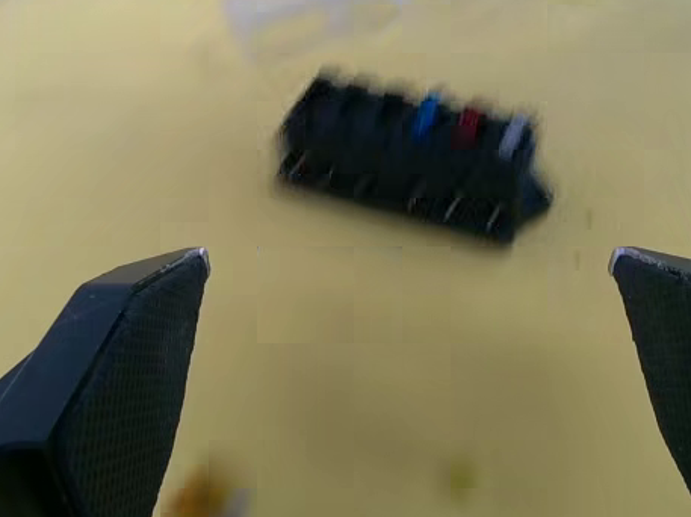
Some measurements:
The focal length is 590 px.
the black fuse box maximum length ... 0.101 meters
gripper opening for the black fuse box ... 0.047 meters
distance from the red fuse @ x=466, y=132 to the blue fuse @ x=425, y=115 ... 0.017 meters
